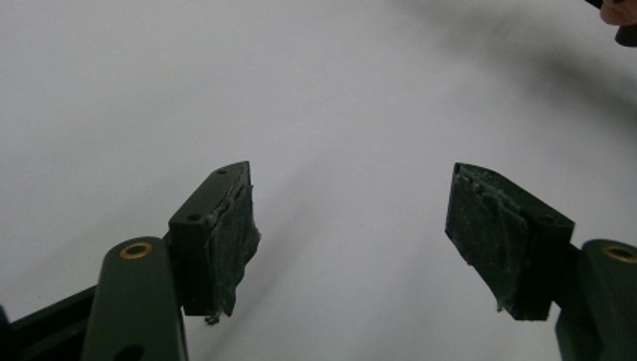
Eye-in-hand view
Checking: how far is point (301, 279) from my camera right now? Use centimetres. 14.2 cm.
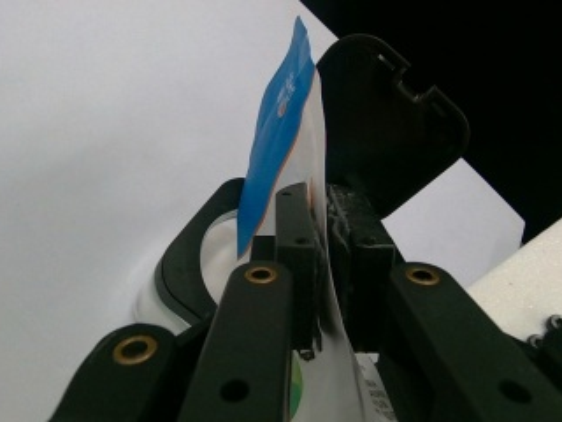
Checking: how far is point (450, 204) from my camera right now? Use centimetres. 40.1 cm.
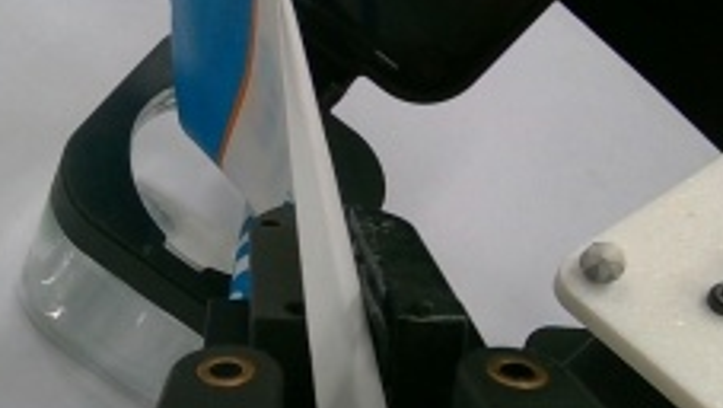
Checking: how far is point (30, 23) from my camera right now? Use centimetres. 25.4 cm.
